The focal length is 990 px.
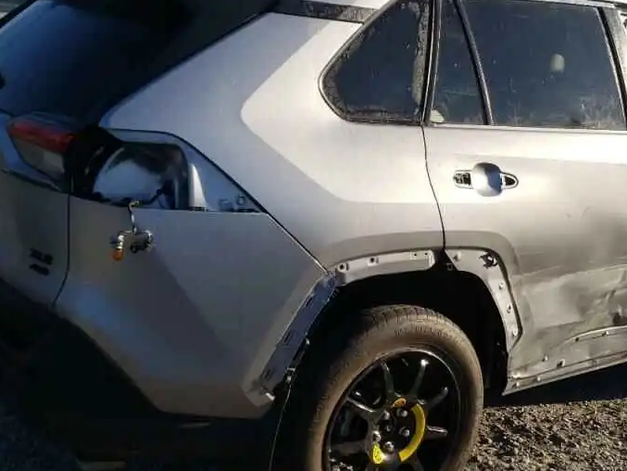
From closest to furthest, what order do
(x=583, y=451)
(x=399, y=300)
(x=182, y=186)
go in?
1. (x=182, y=186)
2. (x=399, y=300)
3. (x=583, y=451)

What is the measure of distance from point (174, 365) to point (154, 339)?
0.10 meters

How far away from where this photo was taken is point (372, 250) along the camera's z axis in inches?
121

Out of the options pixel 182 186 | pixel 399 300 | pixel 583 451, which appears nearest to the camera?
pixel 182 186

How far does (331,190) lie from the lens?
2994mm

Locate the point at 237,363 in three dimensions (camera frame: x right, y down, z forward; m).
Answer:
(-0.22, 0.38, 2.94)

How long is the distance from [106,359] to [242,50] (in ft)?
3.21

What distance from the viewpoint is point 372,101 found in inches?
126

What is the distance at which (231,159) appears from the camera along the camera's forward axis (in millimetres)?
2857

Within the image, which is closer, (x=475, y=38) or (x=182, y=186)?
(x=182, y=186)

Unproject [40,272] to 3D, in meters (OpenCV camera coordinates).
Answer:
(-0.79, 0.11, 2.97)

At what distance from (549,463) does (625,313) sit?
26.6 inches

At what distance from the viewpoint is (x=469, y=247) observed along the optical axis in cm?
330

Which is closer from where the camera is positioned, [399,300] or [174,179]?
[174,179]

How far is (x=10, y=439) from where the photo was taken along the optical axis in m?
3.99

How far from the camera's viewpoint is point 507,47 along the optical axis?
11.9ft

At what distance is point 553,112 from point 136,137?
1663 mm

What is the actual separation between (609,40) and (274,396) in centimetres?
205

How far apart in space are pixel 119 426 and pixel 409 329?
94 cm

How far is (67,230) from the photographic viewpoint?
2.87 m

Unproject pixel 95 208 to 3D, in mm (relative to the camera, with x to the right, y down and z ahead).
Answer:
(-598, -76, 2798)

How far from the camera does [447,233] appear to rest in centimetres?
323

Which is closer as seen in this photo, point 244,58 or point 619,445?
point 244,58
